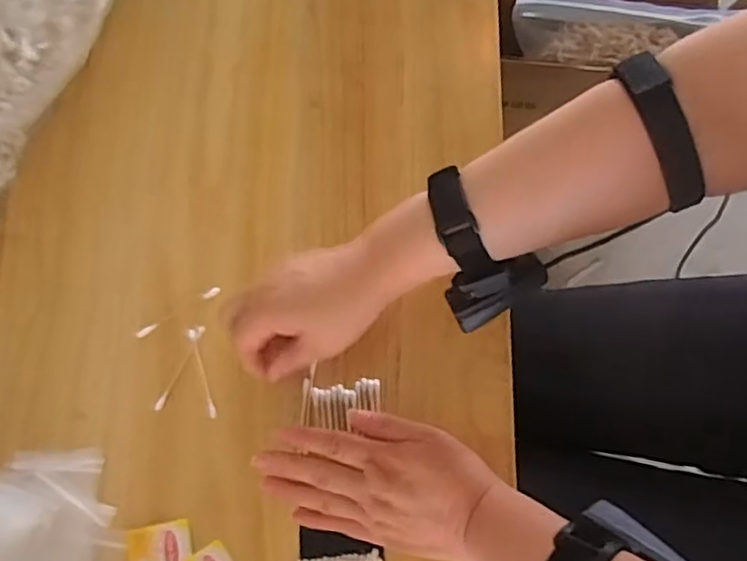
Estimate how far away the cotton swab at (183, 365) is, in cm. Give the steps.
Endpoints: (201, 325), (212, 417)
True size ≈ 7.3 cm
Apparent size = sqrt((212 - 201)^2 + (417 - 325)^2) = 93 px
Focal length ≈ 640 px
Depth = focal length * true size / apparent size = 640 * 7.3 / 93 = 50.2 cm
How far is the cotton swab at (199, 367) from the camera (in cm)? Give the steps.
Endpoints: (198, 326), (212, 420)
True size ≈ 7.4 cm
Apparent size = sqrt((212 - 198)^2 + (420 - 326)^2) = 95 px
Depth = focal length * true size / apparent size = 640 * 7.4 / 95 = 49.9 cm
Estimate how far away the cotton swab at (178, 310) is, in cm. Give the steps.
Endpoints: (135, 336), (220, 287)
True size ≈ 7.8 cm
Apparent size = sqrt((220 - 135)^2 + (336 - 287)^2) = 98 px
Depth = focal length * true size / apparent size = 640 * 7.8 / 98 = 50.9 cm
